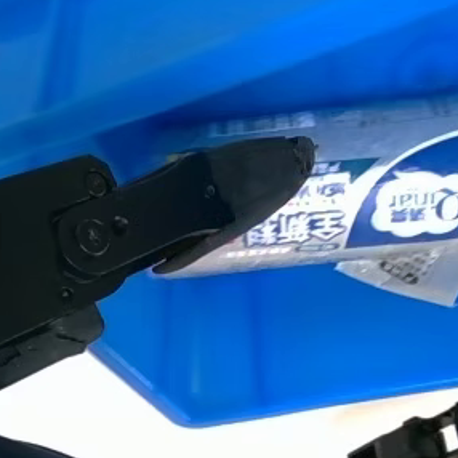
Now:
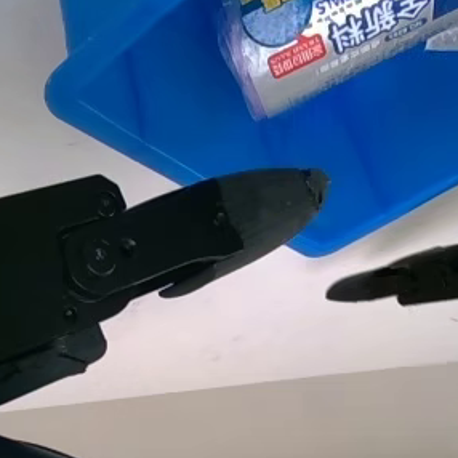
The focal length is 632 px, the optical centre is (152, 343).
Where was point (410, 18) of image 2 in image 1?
[323, 239]
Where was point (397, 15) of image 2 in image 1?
[312, 232]
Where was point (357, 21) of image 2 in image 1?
[273, 221]
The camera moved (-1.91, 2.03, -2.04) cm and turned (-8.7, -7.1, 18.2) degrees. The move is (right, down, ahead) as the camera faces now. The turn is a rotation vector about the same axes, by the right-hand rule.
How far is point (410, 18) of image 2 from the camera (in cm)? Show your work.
In image 1: (323, 239)
Lens distortion: small
With the camera's turn undone = (323, 239) rotated by (8.7, 7.1, -18.2) degrees = (358, 66)
Disparity in x = 358 - 410 = -52 px
Pixels from centre = 358 - 152 = 206 px
Depth = (focal length * move right - pixels from centre * move ahead) / disparity = (632 * (-1.91) - 206 * (-2.04)) / (-52) = (-1207.12 - (-420.24)) / (-52) = -786.88 / (-52) = 15.1 cm
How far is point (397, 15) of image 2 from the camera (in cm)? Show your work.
In image 1: (312, 232)
Lens distortion: small
With the camera's turn undone = (312, 232) rotated by (8.7, 7.1, -18.2) degrees = (344, 63)
Disparity in x = 344 - 397 = -53 px
Pixels from centre = 344 - 152 = 192 px
Depth = (focal length * move right - pixels from centre * move ahead) / disparity = (632 * (-1.91) - 192 * (-2.04)) / (-53) = (-1207.12 - (-391.68)) / (-53) = -815.44 / (-53) = 15.4 cm
